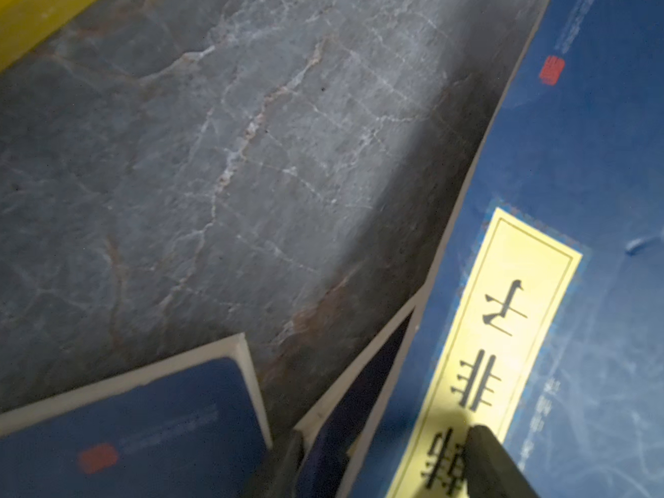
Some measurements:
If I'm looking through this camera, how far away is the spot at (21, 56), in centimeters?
10.8 cm.
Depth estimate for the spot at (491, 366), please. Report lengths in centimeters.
9.0 cm.
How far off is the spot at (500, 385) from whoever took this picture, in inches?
3.5 in.
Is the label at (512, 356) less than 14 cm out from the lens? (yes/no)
Yes.
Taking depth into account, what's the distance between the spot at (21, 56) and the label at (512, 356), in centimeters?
15.7 cm.
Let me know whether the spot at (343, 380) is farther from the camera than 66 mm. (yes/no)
Yes.
